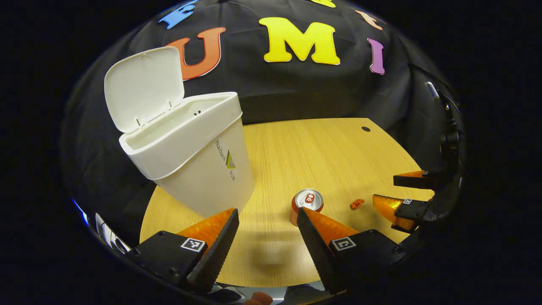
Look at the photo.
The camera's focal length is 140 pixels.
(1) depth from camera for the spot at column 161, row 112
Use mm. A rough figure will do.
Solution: 210 millimeters from the camera.
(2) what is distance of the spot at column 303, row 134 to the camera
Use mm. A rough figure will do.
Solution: It's 565 millimeters away.
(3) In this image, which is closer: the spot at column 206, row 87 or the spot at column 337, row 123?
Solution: The spot at column 206, row 87 is nearer.
